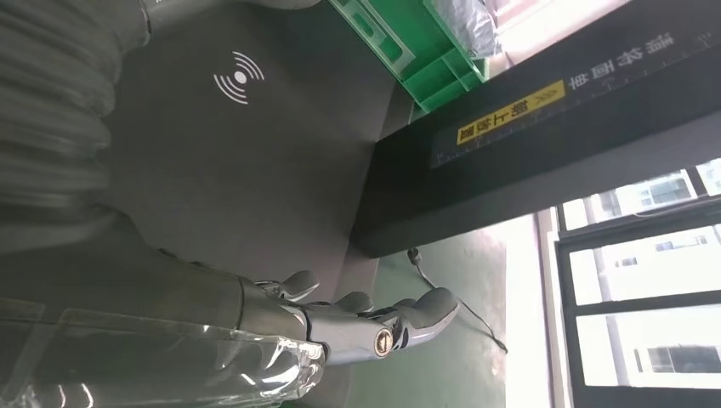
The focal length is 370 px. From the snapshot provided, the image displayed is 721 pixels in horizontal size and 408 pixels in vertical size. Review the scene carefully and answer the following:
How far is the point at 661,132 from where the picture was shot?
0.635 ft

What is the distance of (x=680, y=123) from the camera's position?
0.189 meters

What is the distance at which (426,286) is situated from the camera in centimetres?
45.8

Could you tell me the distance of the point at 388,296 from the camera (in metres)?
0.389

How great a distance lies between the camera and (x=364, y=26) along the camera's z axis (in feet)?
1.647
